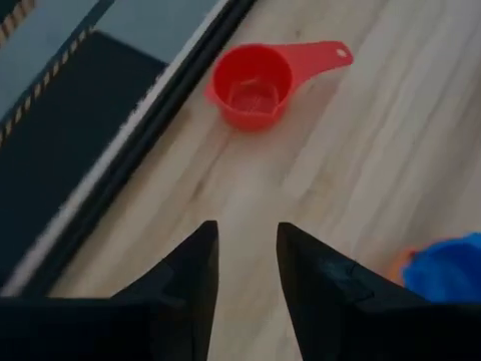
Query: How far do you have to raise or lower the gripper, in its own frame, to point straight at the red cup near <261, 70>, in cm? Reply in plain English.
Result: The gripper's vertical error to the red cup near <261, 70>, expressed in its own frame, is 5.1 cm up.
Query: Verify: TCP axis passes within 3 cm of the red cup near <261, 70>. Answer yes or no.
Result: No.
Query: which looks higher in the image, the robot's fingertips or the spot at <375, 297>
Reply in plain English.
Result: In the image, the robot's fingertips appear higher than the spot at <375, 297>.
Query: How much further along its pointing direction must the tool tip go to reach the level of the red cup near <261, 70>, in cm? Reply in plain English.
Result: Moving straight along its axis, the tool tip reaches the level of the red cup near <261, 70> after 24.2 cm.
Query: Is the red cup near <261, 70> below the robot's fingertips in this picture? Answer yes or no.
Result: No.
